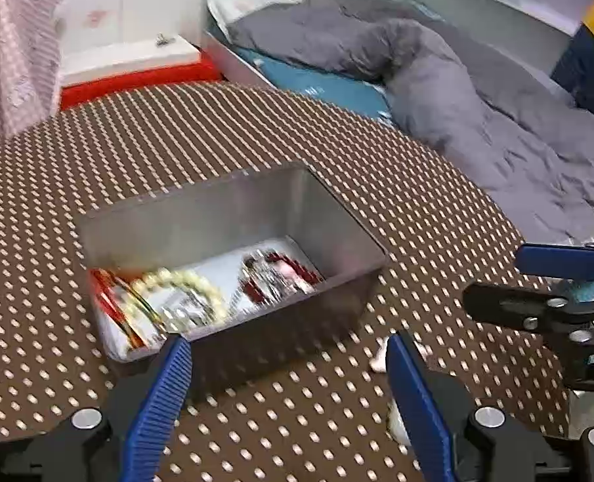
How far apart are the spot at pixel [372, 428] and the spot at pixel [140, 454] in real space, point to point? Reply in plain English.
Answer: I'd say 15.7 centimetres.
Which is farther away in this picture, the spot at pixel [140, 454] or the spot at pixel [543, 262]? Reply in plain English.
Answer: That would be the spot at pixel [543, 262].
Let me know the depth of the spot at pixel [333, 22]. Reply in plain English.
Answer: 137.4 centimetres, roughly.
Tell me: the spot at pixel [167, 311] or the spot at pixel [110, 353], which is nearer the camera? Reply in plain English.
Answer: the spot at pixel [110, 353]
